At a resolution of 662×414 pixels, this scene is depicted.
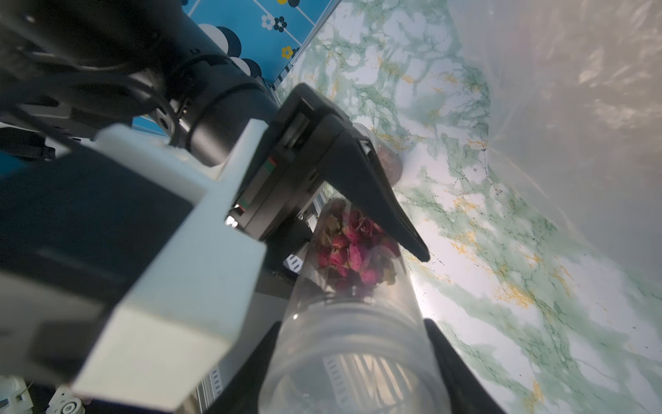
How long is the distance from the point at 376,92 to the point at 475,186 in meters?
0.23

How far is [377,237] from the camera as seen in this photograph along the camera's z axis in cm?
12.2

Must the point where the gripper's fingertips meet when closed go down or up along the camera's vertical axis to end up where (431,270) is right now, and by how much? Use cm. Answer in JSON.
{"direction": "down", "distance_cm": 4.3}

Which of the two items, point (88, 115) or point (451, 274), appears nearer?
point (88, 115)

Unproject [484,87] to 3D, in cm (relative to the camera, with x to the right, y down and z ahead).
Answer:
(20.0, -15.3, 33.0)

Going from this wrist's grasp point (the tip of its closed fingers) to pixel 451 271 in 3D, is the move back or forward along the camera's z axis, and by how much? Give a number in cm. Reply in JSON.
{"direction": "forward", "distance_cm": 23.2}

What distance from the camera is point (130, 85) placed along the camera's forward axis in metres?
0.13

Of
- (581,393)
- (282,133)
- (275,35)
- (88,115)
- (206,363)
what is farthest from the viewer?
(275,35)

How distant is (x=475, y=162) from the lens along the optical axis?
1.070ft

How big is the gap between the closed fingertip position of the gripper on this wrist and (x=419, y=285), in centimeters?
28.2

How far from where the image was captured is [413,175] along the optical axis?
368mm

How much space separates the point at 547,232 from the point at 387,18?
41.3cm

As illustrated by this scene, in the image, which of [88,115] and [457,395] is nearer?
[457,395]

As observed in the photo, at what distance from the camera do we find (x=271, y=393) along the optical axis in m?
0.07

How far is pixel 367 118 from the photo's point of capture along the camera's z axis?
423mm

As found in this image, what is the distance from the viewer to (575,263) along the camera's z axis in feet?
0.87

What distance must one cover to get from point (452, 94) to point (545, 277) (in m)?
0.26

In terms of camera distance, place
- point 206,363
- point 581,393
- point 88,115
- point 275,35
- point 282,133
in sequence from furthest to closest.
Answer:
point 275,35 > point 581,393 > point 88,115 > point 282,133 > point 206,363

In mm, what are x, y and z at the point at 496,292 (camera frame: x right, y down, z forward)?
(197, 108, 299)

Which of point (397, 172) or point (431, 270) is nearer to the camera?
point (431, 270)

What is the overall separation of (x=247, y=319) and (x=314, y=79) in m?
0.52

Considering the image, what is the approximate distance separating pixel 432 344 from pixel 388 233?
0.05 m

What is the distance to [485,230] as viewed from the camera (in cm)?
31.2

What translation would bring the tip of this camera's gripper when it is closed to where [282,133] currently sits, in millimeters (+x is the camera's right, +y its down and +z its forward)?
(-30, -82, 15)

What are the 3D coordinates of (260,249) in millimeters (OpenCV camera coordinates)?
(-24, 12, 65)

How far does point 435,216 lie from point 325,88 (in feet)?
1.07

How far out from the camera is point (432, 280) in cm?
33.8
